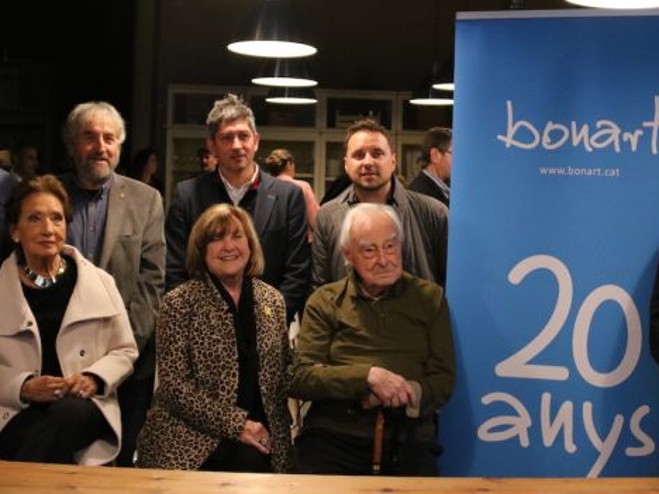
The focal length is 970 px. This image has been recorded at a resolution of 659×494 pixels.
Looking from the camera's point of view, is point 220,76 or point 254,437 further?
point 220,76

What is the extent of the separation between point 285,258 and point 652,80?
1.44 meters

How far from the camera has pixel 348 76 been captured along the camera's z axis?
10.2 m

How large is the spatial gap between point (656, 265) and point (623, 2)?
0.86 meters

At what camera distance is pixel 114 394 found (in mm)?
3172

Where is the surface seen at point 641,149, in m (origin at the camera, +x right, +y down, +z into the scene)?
(1.02, -0.32, 3.19)

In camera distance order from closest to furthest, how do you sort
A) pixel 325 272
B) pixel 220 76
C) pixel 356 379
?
pixel 356 379 < pixel 325 272 < pixel 220 76

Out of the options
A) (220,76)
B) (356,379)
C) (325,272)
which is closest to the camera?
(356,379)

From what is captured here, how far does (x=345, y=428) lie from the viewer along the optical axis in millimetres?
3000

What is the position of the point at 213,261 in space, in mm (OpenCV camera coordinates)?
(-379, 46, 3140)

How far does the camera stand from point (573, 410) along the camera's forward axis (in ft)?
10.6

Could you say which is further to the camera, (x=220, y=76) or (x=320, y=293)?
(x=220, y=76)

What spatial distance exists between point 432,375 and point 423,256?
63cm

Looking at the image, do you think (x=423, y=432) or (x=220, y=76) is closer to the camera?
(x=423, y=432)

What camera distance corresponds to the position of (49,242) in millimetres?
3095

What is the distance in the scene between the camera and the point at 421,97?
820 cm

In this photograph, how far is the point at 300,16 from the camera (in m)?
4.32

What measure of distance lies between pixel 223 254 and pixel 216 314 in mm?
199

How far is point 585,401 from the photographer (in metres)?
3.22

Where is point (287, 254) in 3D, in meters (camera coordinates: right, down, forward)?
(-0.16, 0.03, 3.68)

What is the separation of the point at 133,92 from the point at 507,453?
7.38m

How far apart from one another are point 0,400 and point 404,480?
4.99ft

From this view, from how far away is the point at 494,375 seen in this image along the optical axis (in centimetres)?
327
